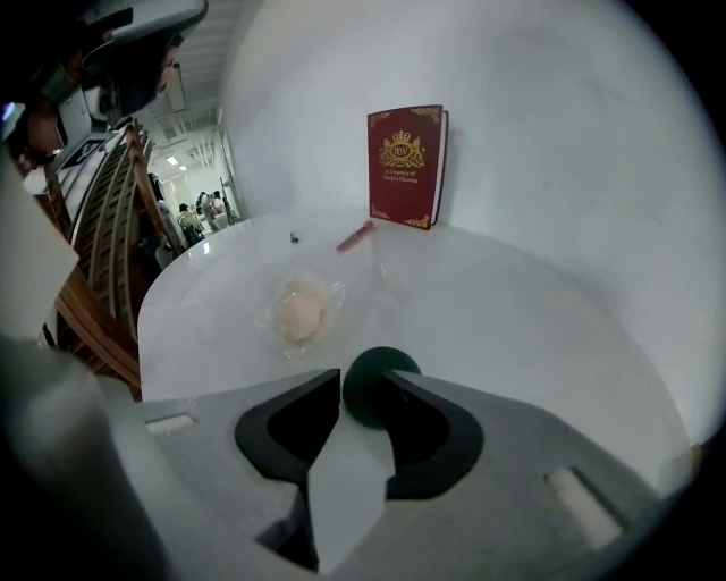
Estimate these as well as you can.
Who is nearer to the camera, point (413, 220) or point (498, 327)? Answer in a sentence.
Point (498, 327) sits closer.

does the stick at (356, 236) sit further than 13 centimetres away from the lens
yes

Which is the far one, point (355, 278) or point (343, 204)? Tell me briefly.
point (343, 204)

